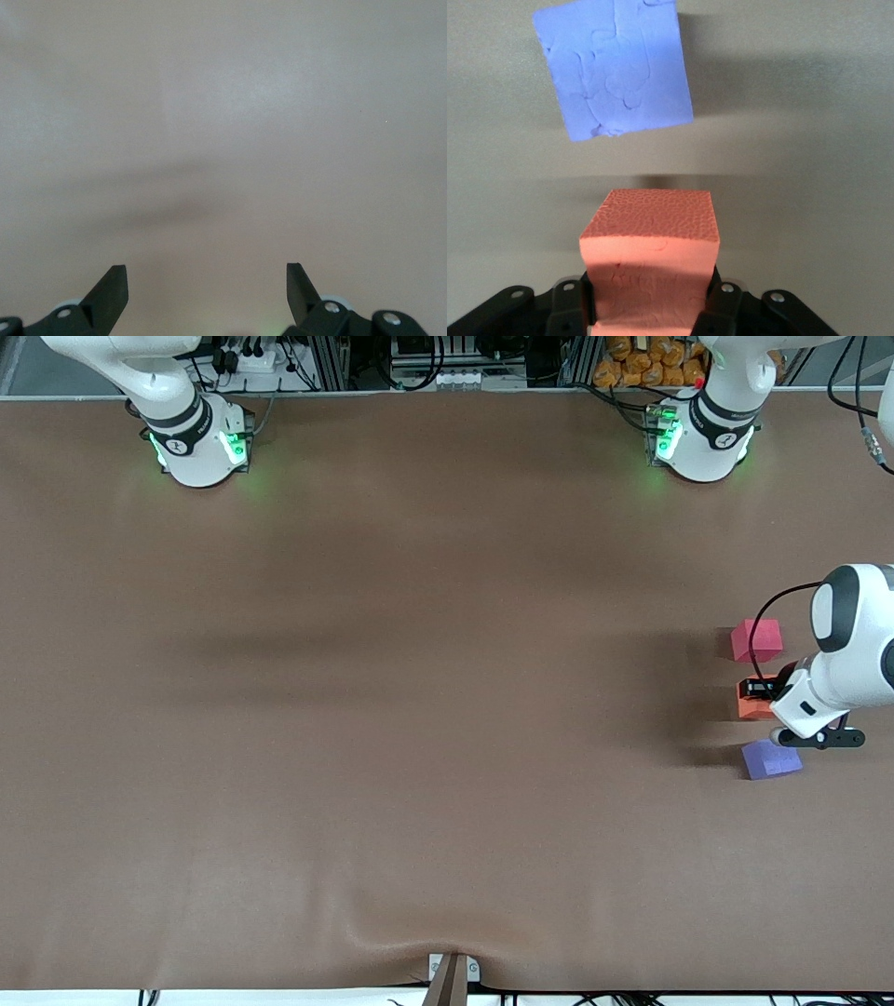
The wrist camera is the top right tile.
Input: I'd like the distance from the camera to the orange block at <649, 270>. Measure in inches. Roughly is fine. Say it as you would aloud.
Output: four inches
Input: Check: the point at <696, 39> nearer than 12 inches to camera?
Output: yes
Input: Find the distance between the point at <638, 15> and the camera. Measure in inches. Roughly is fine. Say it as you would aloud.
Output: four inches
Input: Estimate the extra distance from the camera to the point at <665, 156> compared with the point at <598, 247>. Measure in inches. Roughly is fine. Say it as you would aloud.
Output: three inches
